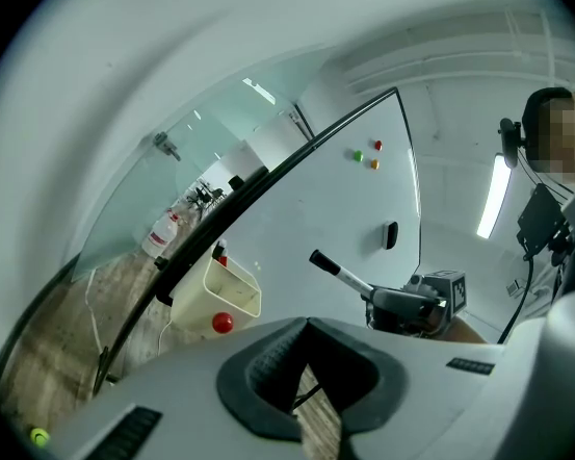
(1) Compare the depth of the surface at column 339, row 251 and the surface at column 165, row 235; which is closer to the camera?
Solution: the surface at column 339, row 251
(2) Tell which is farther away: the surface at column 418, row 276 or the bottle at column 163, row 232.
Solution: the bottle at column 163, row 232
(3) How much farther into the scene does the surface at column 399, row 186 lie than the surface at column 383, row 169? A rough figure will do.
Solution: about 74 millimeters
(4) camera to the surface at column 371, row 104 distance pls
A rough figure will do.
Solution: about 341 millimeters
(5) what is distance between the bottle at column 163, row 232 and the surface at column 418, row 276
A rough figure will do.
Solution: about 1921 millimeters
